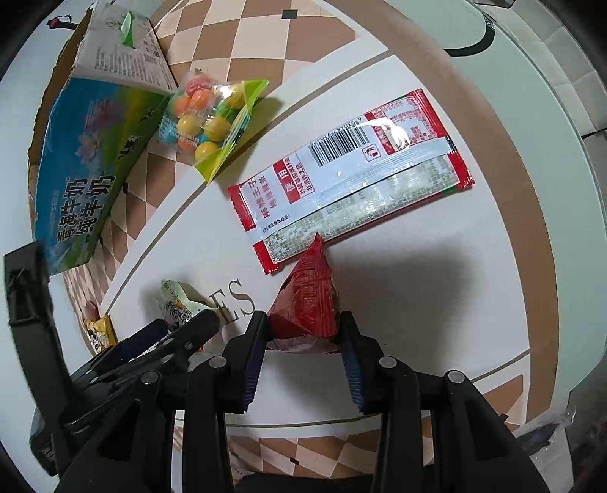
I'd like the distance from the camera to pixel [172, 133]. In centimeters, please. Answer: Roughly 13.8 cm.
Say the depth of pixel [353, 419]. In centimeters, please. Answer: I'd say 15.7 cm.
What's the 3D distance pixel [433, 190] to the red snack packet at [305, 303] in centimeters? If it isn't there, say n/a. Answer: Roughly 8.6 cm.
